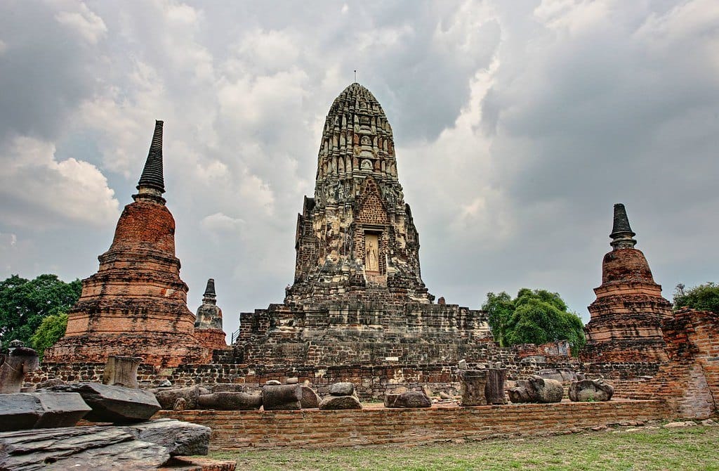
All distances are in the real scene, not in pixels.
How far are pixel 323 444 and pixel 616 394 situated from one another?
9.21 meters

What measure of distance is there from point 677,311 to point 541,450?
6167mm

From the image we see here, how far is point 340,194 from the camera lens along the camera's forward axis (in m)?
23.5

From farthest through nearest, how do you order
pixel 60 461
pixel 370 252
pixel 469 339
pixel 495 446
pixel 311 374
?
pixel 370 252
pixel 469 339
pixel 311 374
pixel 495 446
pixel 60 461

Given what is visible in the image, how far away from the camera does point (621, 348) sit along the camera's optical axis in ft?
76.5

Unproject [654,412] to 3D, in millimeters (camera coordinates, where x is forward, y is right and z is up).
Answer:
(10133, 6576, -3933)

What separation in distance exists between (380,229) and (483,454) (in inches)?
647

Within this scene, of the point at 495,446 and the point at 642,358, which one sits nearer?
the point at 495,446

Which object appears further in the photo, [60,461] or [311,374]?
[311,374]

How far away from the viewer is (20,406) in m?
4.55

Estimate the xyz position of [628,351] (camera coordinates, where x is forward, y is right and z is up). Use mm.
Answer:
(22609, 13382, -5740)

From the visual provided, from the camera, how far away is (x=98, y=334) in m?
16.7

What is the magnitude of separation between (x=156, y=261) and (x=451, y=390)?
12.7 m

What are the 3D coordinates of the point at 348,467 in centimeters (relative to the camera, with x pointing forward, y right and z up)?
(638, -15, -325)

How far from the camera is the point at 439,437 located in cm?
836

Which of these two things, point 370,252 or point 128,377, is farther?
point 370,252

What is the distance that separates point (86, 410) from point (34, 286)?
44189mm

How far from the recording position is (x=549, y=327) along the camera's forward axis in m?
38.5

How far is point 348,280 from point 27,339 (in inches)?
1267

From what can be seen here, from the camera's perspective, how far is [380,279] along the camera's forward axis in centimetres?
2208

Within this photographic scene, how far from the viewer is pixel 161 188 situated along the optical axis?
20.8m

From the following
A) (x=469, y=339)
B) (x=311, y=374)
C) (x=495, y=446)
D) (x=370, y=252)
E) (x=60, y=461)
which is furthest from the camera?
(x=370, y=252)

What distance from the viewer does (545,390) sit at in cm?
1009
